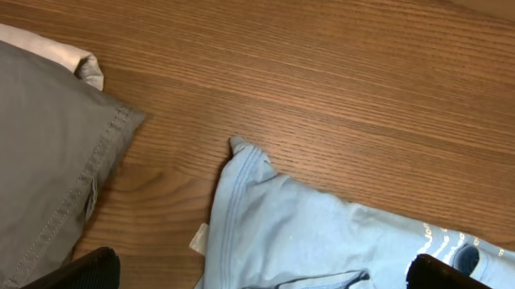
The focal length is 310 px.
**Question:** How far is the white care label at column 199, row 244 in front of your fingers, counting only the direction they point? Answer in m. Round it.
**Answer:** Close to 0.15 meters.

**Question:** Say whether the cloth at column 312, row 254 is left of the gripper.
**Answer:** No

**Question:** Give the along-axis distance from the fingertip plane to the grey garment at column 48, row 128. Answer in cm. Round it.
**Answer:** Around 13 centimeters to go.

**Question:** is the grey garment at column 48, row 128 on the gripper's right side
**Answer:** No

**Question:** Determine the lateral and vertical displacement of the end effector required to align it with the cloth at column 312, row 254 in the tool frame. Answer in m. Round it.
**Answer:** Aligning the claw with the cloth at column 312, row 254 in gripper coordinates takes 0.04 meters to the right and 0.14 meters down.

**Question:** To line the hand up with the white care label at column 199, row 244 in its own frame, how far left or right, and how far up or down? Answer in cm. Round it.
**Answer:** It's 6 centimeters to the left and 13 centimeters down in the gripper's frame.

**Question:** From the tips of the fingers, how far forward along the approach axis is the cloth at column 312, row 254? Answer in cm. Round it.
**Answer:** Still 15 centimeters.

